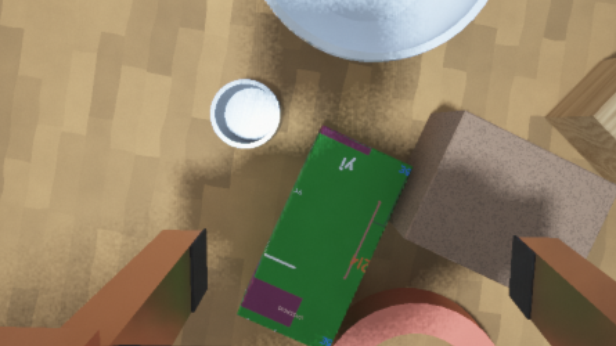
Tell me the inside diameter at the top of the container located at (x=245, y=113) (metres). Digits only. 0.031
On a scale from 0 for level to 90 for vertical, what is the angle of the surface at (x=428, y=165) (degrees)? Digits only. 90
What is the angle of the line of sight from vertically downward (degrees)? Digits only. 6
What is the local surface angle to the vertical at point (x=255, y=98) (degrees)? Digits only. 89
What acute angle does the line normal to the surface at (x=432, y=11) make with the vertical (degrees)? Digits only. 42
